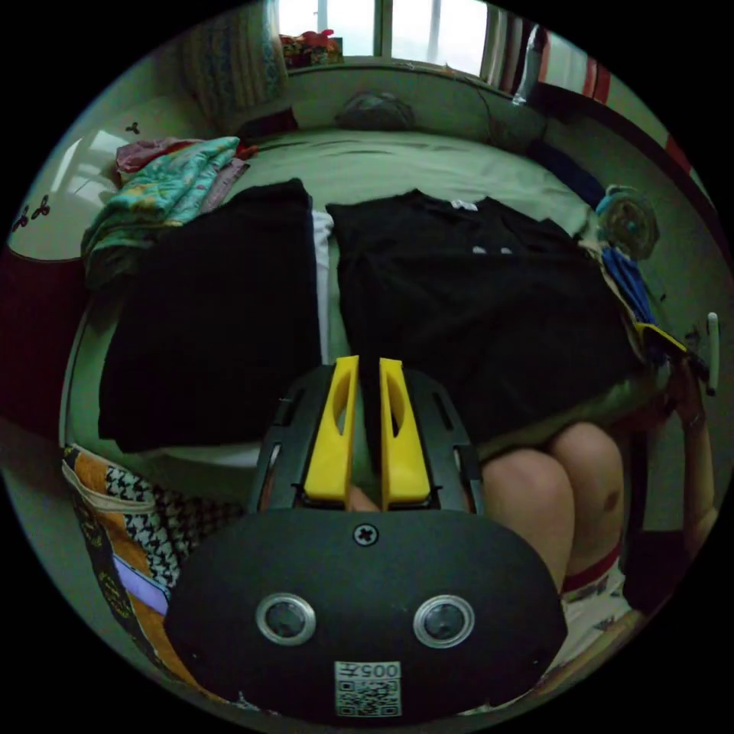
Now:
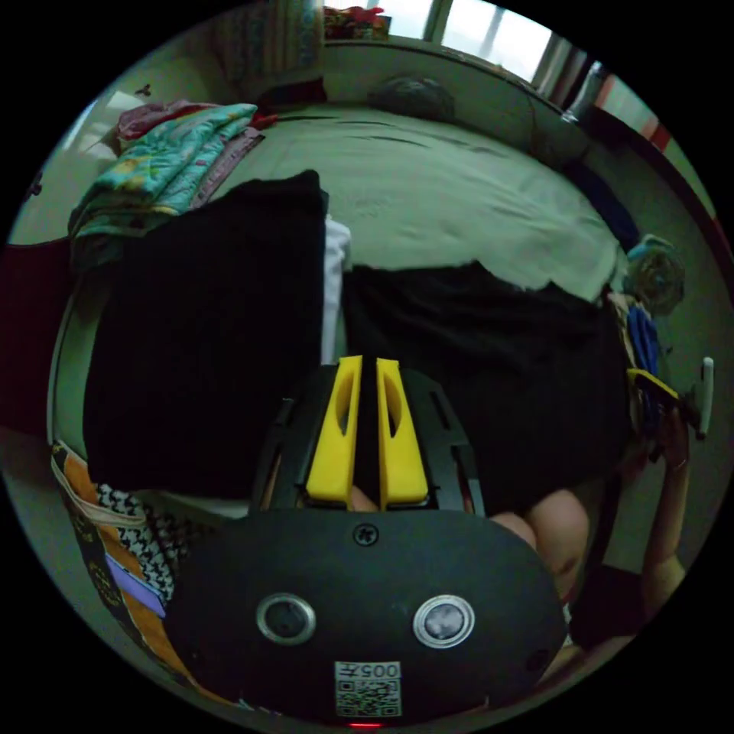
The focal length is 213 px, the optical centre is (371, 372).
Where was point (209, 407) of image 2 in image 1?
[232, 322]
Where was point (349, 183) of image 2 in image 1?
[329, 187]
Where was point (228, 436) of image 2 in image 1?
[246, 346]
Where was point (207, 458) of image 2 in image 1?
[225, 369]
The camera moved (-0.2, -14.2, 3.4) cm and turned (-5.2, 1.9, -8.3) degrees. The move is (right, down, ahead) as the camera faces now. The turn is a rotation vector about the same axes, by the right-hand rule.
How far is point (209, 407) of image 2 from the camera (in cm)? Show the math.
Match in image 1: (232, 322)
Lens distortion: too large to triangulate
Depth by eye ≈ 18.1 cm
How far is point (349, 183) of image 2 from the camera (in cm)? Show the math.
Match in image 1: (329, 187)
Lens distortion: too large to triangulate
Depth by eye ≈ 37.3 cm
